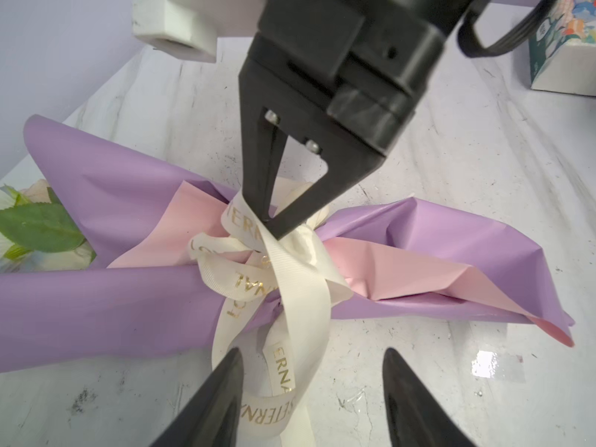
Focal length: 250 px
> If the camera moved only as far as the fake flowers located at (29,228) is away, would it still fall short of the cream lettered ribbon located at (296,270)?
No.
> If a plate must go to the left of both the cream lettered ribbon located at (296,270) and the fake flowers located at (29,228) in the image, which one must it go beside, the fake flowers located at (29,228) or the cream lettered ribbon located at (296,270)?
The fake flowers.
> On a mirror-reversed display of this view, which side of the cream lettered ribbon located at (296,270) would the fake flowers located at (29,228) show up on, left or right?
Right.
